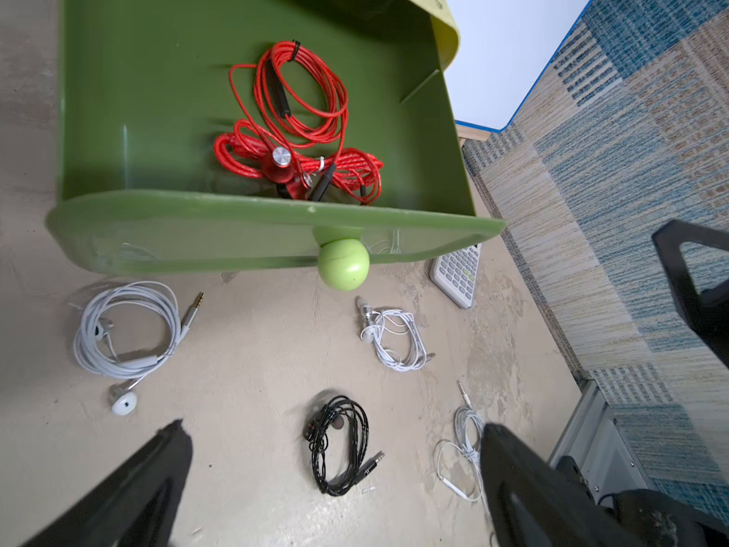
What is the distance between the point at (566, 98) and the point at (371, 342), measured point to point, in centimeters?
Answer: ~54.2 centimeters
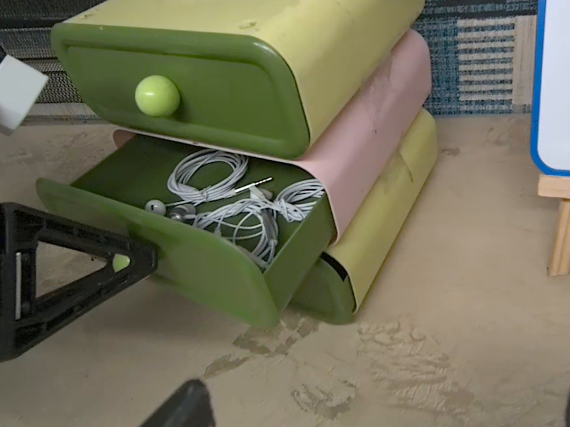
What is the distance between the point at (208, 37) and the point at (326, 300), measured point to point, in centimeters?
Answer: ~19.6 centimeters
